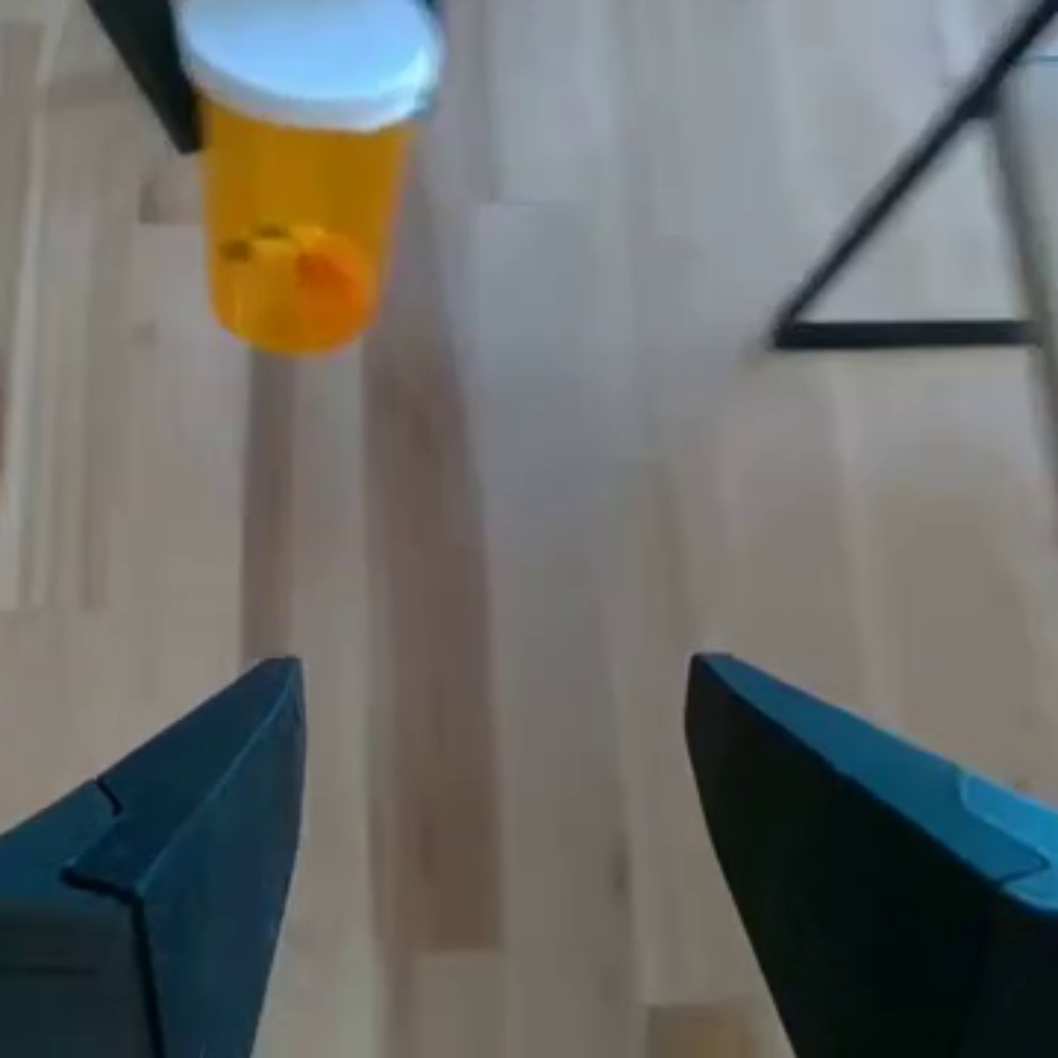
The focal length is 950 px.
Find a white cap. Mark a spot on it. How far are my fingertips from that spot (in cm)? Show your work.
Where the fingertips would meet: at (513, 690), depth ≈ 10.9 cm
White cap: at (315, 63), depth ≈ 16.1 cm
Forward = object depth - fingertip depth = 16.1 - 10.9 = 5.2 cm
Right of the fingertips ≈ -2.8 cm
Down from the fingertips ≈ -9.8 cm
Straight-line distance = √(forward² + right² + down²) = √(5.2² + (-2.8)² + (-9.8)²) = 11.4 cm
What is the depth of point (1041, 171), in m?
0.23
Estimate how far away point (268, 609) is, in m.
0.34
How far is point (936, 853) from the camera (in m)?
0.06
